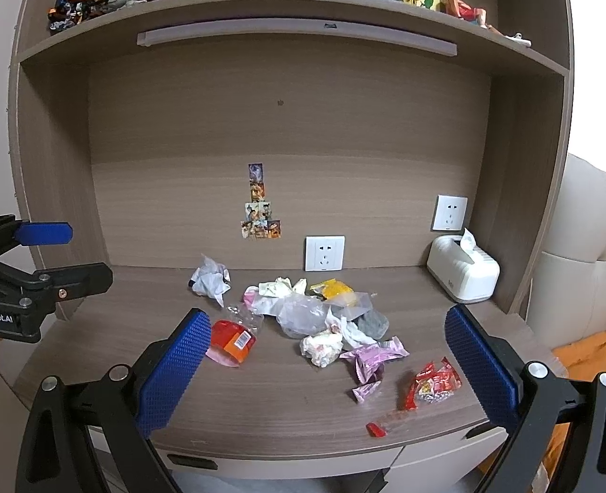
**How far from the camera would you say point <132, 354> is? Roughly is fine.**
0.40 m

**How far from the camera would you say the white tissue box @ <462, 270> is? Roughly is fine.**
0.52 m

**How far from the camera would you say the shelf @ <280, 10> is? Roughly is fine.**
0.28 m

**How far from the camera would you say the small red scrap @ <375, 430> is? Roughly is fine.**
0.30 m

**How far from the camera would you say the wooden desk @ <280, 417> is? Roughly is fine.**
0.33 m

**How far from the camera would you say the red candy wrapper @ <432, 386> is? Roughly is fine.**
0.33 m

